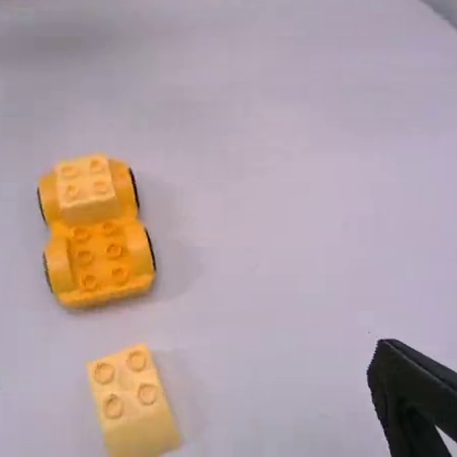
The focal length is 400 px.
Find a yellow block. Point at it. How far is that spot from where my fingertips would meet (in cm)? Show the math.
Where the fingertips would meet: at (184, 364), depth ≈ 9.5 cm
Yellow block: at (86, 189), depth ≈ 22.7 cm
Ahead = object depth - fingertip depth = 22.7 - 9.5 = 13.2 cm
Right of the fingertips ≈ -5.5 cm
Down from the fingertips ≈ -5.2 cm
Total distance = √(ahead² + right² + down²) = √(13.2² + (-5.5)² + (-5.2)²) = 15.2 cm
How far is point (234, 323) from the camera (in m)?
0.226
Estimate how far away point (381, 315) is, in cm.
23.0
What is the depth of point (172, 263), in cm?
24.7
